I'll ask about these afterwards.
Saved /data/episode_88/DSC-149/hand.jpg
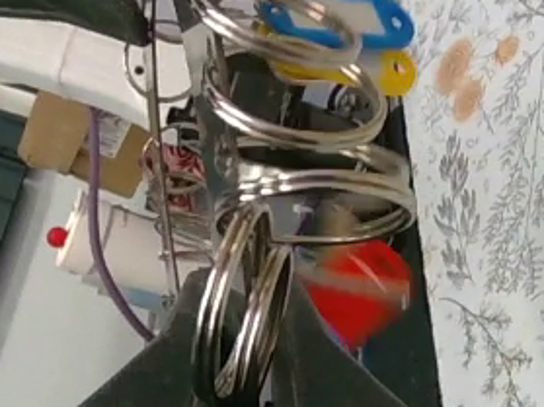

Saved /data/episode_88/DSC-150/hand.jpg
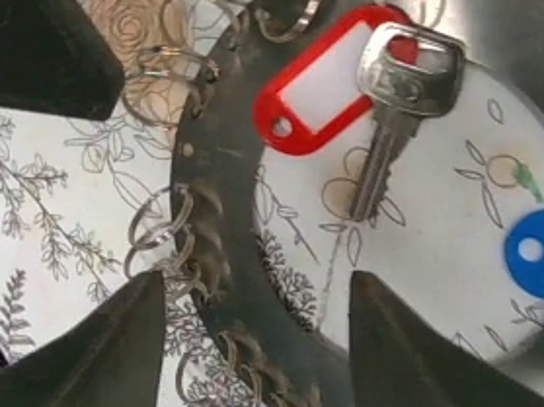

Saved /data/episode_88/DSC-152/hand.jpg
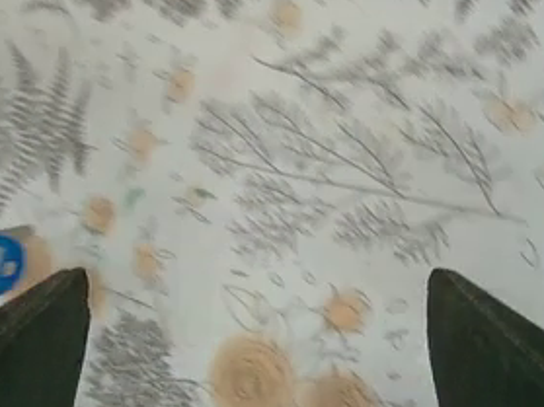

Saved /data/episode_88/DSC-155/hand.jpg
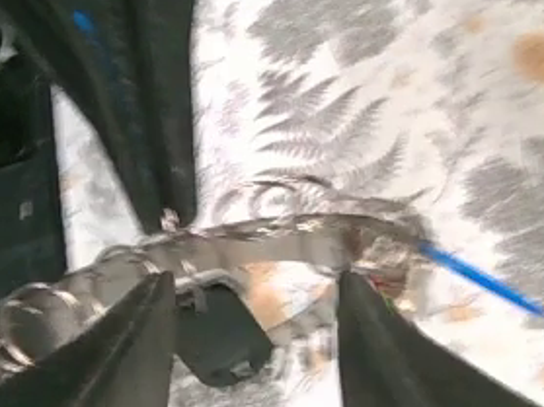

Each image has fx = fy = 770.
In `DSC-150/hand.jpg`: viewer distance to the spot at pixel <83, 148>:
23.9 cm
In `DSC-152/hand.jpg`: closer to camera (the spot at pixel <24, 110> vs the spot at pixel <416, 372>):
the spot at pixel <416, 372>
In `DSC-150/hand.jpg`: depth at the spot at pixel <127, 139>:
23.1 cm
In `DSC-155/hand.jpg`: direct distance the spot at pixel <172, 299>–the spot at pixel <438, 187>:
37.1 cm
